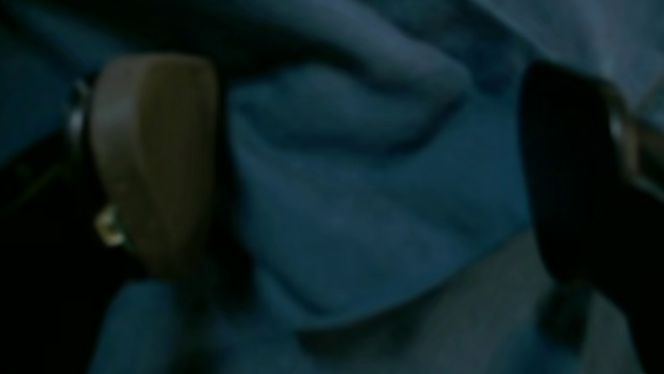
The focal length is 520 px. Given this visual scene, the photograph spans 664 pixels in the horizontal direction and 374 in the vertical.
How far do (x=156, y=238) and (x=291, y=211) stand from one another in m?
0.03

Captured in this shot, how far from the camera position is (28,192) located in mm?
66

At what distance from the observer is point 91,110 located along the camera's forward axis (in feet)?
0.22

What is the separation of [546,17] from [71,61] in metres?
0.09

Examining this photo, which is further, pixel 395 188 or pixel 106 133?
pixel 395 188

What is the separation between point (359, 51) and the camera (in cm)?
9.5

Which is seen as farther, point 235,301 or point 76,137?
point 235,301

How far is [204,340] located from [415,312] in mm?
44

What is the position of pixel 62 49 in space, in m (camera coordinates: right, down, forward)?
(-0.049, -0.025, 0.096)

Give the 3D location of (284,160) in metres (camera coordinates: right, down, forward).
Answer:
(-0.009, -0.005, 0.104)

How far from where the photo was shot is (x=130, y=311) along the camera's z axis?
0.353 ft

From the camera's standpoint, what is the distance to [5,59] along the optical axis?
3.80 inches

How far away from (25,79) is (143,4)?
26mm

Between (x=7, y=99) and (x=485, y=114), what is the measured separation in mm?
91

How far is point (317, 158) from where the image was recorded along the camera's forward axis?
105 millimetres

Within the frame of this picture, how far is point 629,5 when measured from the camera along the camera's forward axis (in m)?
0.11

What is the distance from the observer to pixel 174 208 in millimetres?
81

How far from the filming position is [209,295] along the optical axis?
0.11m

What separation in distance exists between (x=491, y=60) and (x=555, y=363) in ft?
0.23

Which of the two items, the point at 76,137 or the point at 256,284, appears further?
the point at 256,284

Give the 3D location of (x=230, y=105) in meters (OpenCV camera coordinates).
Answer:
(-0.020, -0.016, 0.102)
